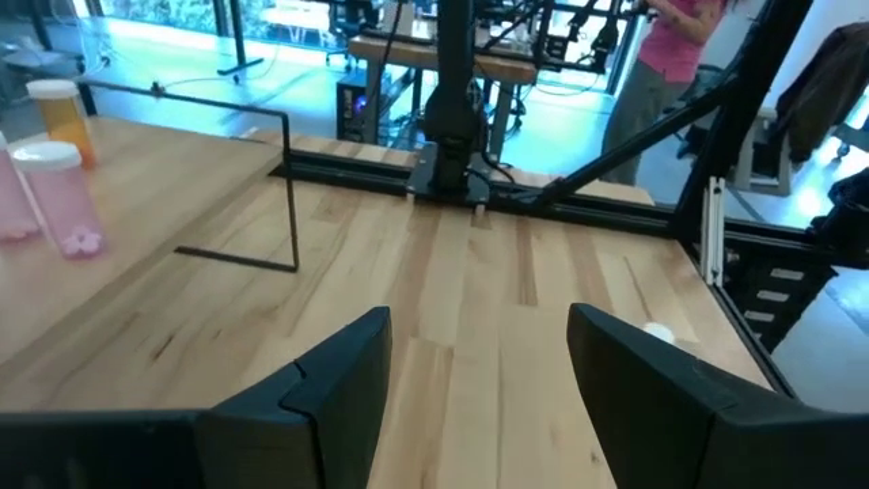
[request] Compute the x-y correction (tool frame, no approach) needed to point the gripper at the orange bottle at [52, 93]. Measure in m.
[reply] Move 0.283 m to the left and 0.054 m up.
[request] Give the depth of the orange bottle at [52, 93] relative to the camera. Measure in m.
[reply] Around 0.306 m.
